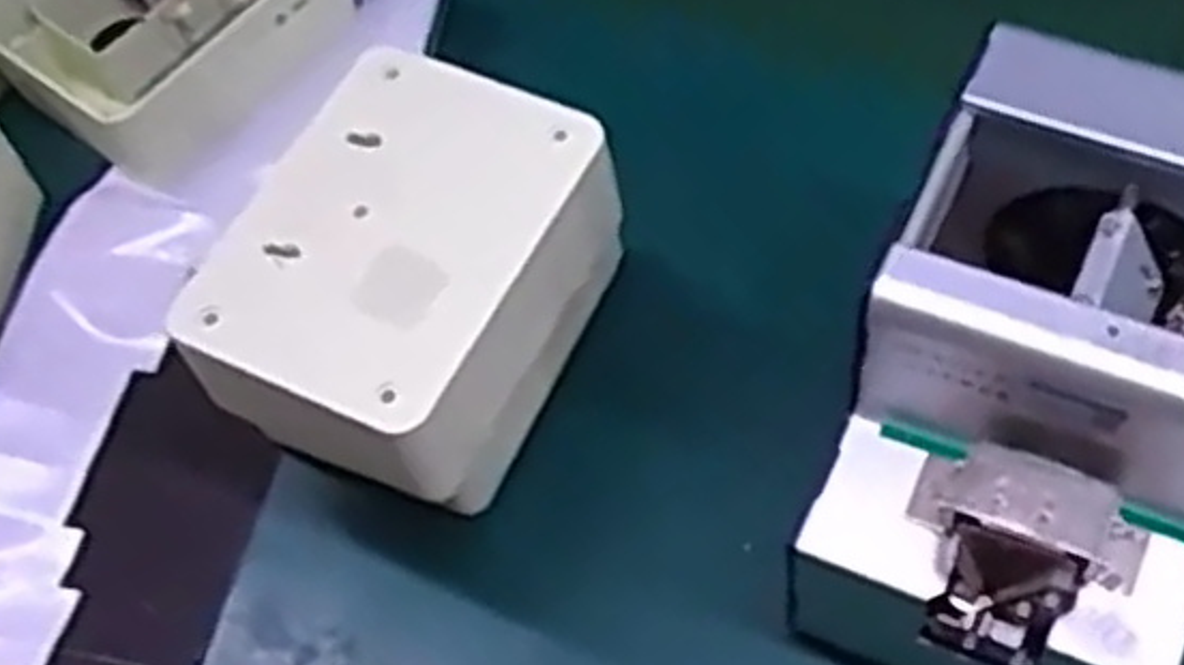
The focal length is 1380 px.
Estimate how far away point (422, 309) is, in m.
0.461
